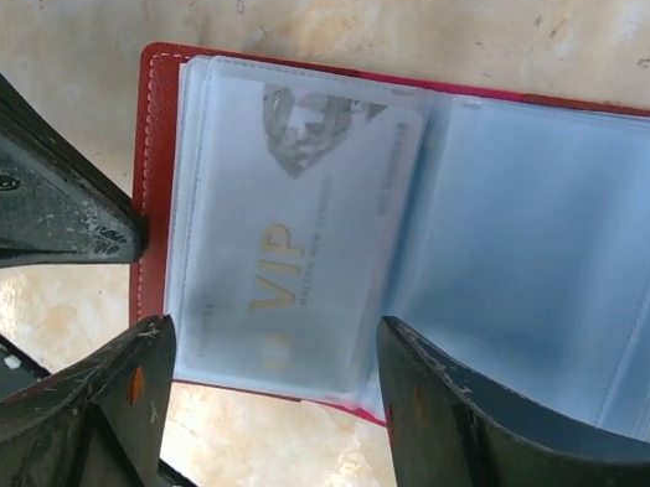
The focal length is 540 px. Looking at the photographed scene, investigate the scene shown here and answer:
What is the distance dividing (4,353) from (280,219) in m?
0.191

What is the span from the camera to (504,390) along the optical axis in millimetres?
94

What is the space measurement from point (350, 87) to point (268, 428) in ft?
0.406

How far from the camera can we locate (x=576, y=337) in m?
0.136

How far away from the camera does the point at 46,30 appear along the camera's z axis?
202 millimetres

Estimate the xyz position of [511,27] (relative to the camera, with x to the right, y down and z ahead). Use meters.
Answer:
(0.046, -0.054, 0.138)

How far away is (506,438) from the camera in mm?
69

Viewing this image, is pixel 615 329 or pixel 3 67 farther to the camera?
pixel 3 67

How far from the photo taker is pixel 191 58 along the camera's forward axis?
0.446 feet

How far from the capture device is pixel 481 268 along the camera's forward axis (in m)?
0.142

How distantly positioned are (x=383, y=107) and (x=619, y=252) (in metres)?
0.066

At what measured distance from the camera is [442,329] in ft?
0.484

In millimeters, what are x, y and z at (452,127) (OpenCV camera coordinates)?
(32, -30, 140)

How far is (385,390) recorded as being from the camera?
14.0 centimetres

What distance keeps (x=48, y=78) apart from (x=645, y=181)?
0.677 ft

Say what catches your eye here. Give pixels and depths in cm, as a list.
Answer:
- red card holder (155,138): 14.1 cm
- credit cards (293,237): 14.5 cm

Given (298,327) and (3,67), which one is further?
(3,67)

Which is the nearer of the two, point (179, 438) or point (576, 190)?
point (576, 190)
